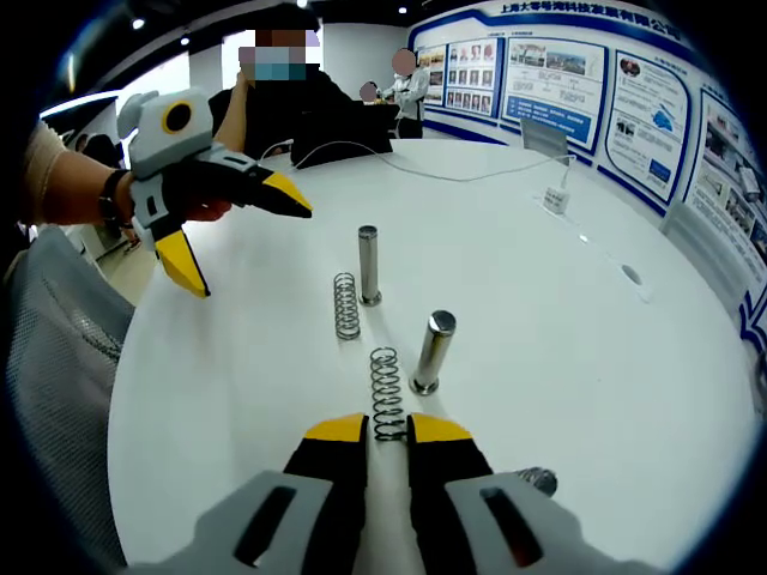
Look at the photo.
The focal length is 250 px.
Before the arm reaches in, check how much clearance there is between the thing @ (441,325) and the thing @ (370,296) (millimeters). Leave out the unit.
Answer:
64
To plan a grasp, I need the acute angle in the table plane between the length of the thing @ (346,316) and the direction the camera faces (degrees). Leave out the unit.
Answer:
8
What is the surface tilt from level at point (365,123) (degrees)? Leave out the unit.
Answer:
72
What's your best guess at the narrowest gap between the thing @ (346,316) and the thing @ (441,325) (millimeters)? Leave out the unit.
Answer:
45
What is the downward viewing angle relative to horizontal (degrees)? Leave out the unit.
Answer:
43
